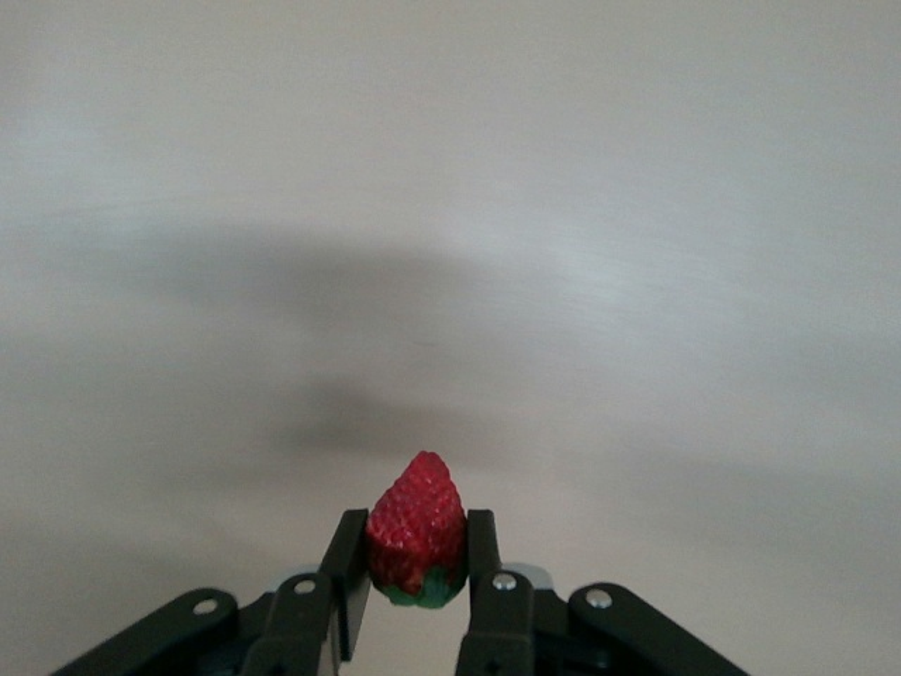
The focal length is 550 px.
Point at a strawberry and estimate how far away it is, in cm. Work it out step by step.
Pixel: (417, 521)
Edges: (416, 457), (416, 604)
Size in pixels = 604 - 457 = 147 px
True size ≈ 4.0 cm
Depth = focal length * true size / size in pixels = 550 * 4.0 / 147 = 15.0 cm
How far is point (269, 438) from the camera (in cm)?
28.8
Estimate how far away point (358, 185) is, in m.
0.270
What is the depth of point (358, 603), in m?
0.138
